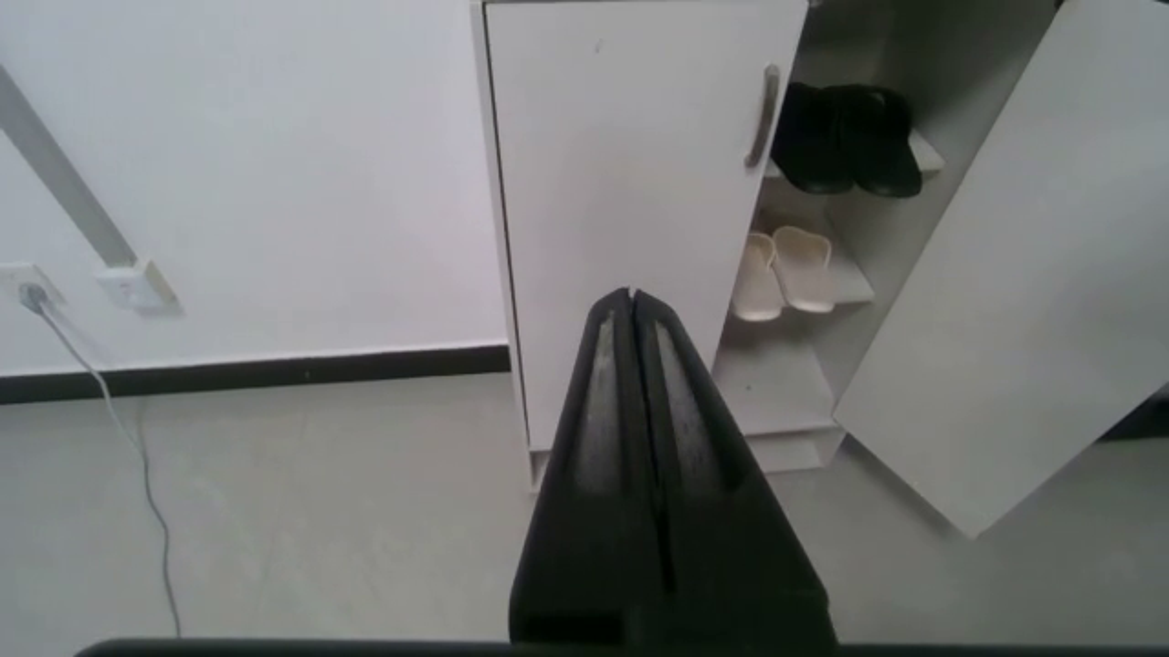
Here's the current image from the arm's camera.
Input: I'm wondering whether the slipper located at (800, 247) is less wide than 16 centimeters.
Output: Yes
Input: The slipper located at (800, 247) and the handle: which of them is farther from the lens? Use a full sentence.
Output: Of the pair the slipper located at (800, 247) and the handle, the one farther out is the slipper.
